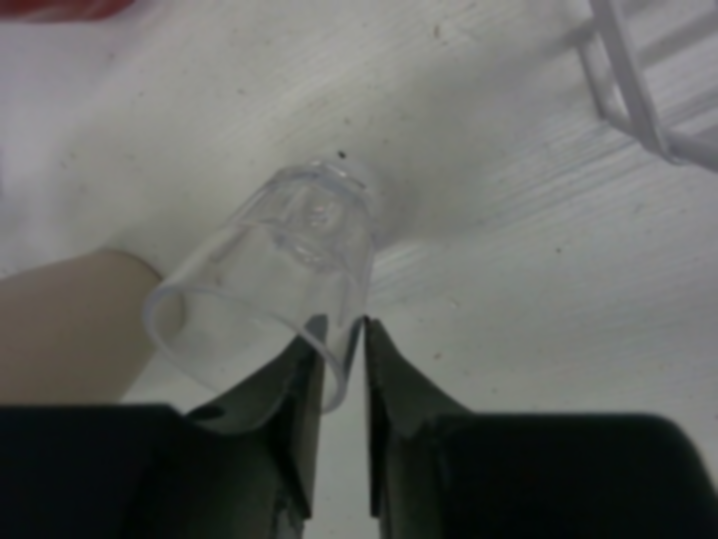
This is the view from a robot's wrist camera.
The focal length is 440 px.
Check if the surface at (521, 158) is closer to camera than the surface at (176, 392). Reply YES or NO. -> YES
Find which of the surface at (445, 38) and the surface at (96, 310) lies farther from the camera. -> the surface at (96, 310)
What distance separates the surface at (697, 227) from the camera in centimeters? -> 15.6 cm
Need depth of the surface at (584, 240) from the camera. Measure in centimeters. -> 16.7 cm
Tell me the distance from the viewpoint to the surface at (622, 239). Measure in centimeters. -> 16.4 cm
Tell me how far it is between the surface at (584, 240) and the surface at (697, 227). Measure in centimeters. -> 3.8 cm
